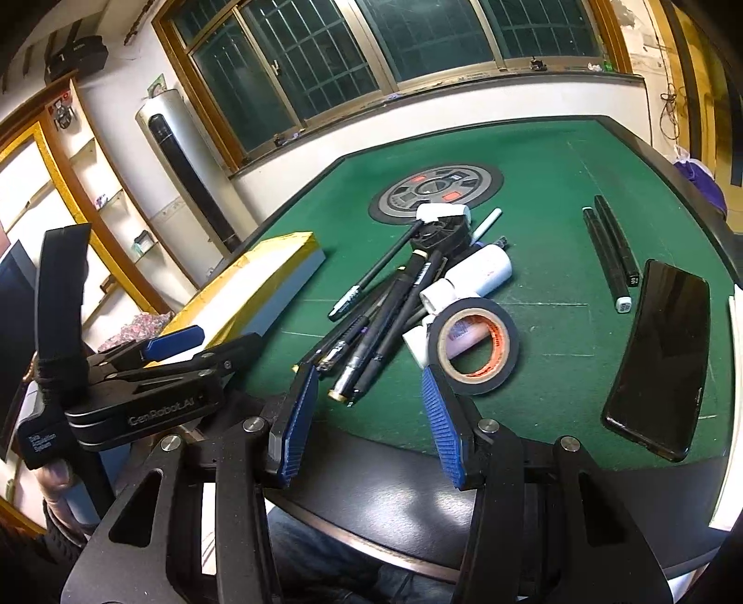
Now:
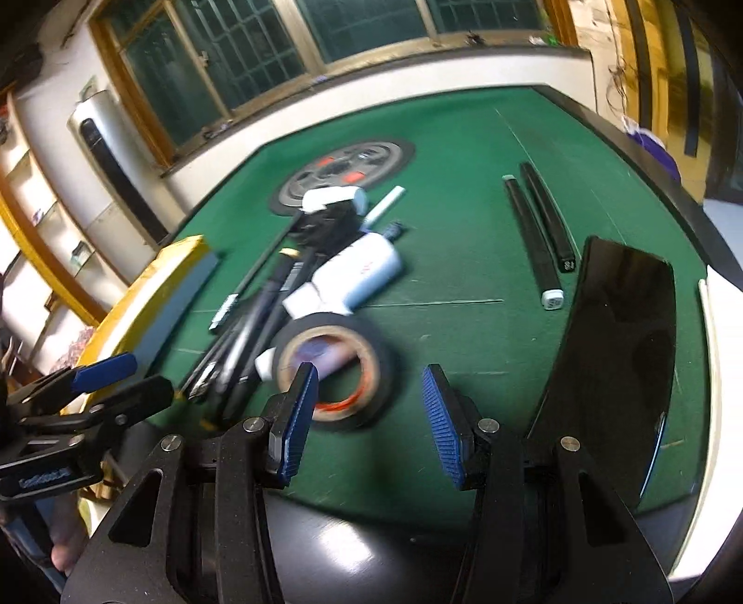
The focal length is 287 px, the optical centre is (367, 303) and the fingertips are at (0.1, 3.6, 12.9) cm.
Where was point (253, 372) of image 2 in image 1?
[387, 351]
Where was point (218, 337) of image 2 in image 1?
[341, 321]
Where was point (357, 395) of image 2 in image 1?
[492, 365]
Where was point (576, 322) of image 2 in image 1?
[640, 322]
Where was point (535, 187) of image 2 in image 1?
[607, 217]
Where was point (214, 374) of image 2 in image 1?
[344, 352]
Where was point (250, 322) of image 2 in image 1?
[387, 307]
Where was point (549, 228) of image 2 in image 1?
[619, 251]
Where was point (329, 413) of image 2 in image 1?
[469, 378]
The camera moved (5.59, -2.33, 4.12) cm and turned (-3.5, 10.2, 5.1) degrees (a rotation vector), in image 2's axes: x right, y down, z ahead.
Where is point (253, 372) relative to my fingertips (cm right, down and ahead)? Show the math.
Match in image 1: (387, 351)
Lens distortion: too large to triangulate
Estimated depth ≈ 18.4 cm
Right of the camera ≈ -7.9 cm
Down from the camera ≈ 4.8 cm
Offset = (right, down, depth) - fingertips = (-7.9, 4.8, 18.4) - (0.1, 3.6, 12.9) = (-8.0, 1.2, 5.5) cm
Would closing now pinch that exact spot? no
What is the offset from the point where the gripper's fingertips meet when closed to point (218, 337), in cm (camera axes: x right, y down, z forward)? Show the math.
Match in image 1: (341, 321)
Lens distortion: too large to triangulate
Estimated depth ≈ 21.2 cm
Right of the camera ≈ -12.3 cm
Down from the camera ≈ 2.8 cm
Offset = (right, down, depth) - fingertips = (-12.3, 2.8, 21.2) - (0.1, 3.6, 12.9) = (-12.4, -0.8, 8.3) cm
Would closing now pinch that exact spot? no
